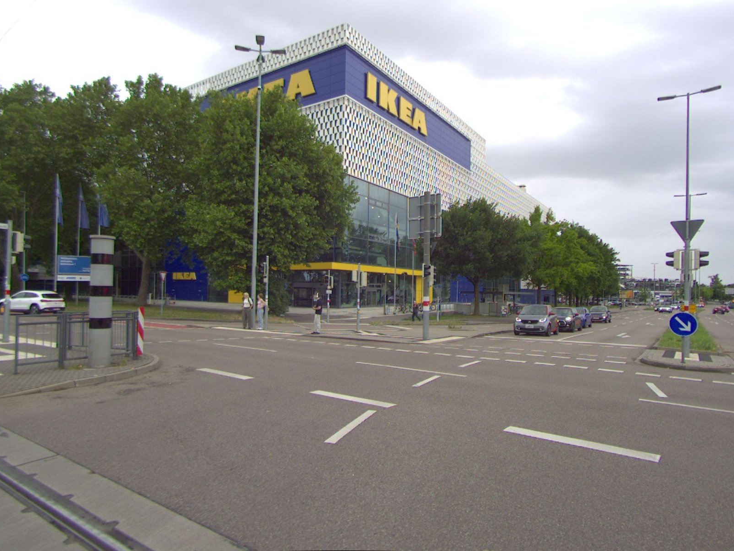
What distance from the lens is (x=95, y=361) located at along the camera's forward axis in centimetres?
842

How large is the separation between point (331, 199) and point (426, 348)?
2317 centimetres

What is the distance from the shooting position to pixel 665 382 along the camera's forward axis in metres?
8.94

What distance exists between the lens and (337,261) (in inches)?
2023

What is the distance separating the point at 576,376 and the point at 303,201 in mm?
24040

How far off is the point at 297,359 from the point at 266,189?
2204cm

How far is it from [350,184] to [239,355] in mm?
28207

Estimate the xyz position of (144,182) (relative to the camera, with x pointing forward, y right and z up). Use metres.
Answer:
(37.62, -18.94, 7.65)

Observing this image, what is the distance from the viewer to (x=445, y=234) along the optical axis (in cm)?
4335

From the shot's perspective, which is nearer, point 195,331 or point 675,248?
point 675,248

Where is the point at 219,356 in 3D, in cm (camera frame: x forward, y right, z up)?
(1063, -355, -186)

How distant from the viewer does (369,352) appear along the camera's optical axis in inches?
494

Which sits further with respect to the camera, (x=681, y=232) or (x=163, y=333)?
(x=163, y=333)

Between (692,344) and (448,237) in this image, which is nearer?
(692,344)

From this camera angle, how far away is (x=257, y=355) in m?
11.1

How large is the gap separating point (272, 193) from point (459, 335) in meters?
16.5

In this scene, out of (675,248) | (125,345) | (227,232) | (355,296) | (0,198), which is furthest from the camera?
(0,198)

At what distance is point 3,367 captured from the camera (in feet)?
26.7

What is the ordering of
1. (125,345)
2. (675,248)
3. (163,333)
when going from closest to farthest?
1. (125,345)
2. (675,248)
3. (163,333)

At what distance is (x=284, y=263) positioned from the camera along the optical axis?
32629 millimetres

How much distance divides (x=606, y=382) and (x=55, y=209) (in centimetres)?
4982

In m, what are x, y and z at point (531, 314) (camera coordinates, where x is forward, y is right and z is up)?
(22.76, 8.11, -1.85)

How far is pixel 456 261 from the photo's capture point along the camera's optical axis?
4120 cm
